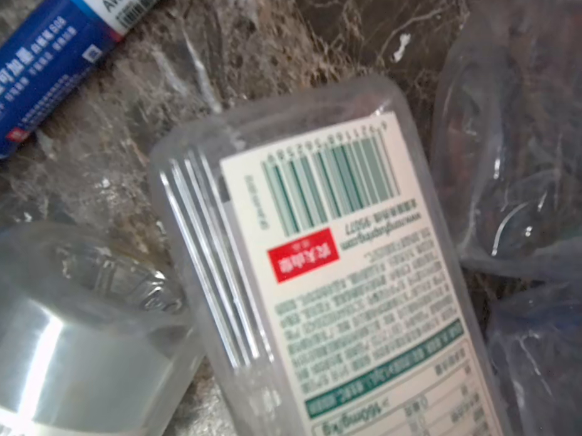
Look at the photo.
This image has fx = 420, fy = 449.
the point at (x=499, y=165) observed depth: 80 mm
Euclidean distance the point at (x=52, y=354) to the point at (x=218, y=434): 71 mm
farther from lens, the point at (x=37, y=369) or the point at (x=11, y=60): the point at (x=11, y=60)
